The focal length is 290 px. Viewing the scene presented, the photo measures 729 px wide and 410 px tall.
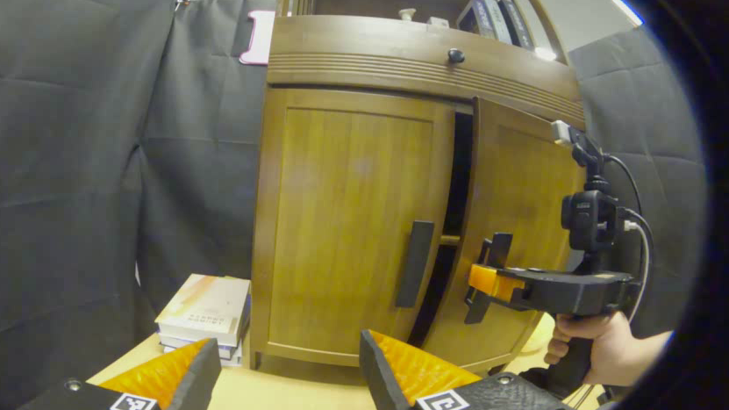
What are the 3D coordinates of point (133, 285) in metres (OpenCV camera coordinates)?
(-0.950, 0.409, 0.845)

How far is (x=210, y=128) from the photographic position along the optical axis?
3.404ft

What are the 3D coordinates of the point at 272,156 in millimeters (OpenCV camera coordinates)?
(-130, -80, 381)

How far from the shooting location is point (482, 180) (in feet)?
1.177

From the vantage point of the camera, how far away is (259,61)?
1.069 meters

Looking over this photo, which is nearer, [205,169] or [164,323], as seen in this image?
[164,323]

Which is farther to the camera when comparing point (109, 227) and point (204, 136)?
point (204, 136)

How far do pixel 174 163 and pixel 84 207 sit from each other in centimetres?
46.4

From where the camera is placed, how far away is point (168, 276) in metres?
1.028

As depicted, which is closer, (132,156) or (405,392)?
(405,392)

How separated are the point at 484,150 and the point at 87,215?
1.165 meters

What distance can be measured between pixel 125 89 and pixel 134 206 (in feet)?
1.889

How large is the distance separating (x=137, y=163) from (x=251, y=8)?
1.069 meters

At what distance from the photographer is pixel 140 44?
0.749 meters

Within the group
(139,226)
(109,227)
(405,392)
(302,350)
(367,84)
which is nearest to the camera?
(405,392)

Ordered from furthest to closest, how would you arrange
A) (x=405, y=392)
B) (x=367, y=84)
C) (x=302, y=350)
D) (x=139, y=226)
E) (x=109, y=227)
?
(x=139, y=226)
(x=109, y=227)
(x=302, y=350)
(x=367, y=84)
(x=405, y=392)

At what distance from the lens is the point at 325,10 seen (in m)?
0.781

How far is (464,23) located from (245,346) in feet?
3.847

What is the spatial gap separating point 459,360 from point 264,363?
428 mm

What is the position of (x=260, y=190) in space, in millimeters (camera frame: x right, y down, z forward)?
(-151, -25, 390)

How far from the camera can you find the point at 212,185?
3.497 ft

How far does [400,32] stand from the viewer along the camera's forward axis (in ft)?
1.165

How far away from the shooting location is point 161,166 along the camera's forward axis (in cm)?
96.9
